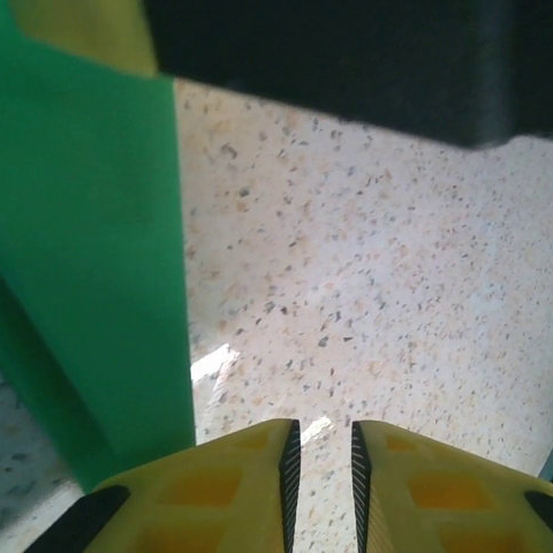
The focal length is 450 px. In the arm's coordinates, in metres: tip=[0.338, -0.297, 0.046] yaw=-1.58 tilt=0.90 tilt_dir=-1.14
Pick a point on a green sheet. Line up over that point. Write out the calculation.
Green sheet: at (65, 169)
Where the gripper would land: (225, 395)
Gap right in the image ≈ -0.037 m
Gap up in the image ≈ 0.055 m
Image right, in the arm's axes = (cos(yaw), sin(yaw)) = (cos(-1.58), sin(-1.58)) = (-0.009, -1.000)
Image up, in the arm's axes = (-sin(yaw), cos(yaw)) = (1.000, -0.009)
Move = gap right × image right + gap up × image up = -0.037 × (-0.009, -1.000) + 0.055 × (1.000, -0.009) = (0.055, 0.037) m
Target = tip + move = (0.338, -0.297) + (0.055, 0.037) = (0.393, -0.260) m
Length of the move = √(0.055² + 0.037²) = 0.066 m
Lined up to begin with (within 0.02 m)? 0.066 ≥ 0.02, so no
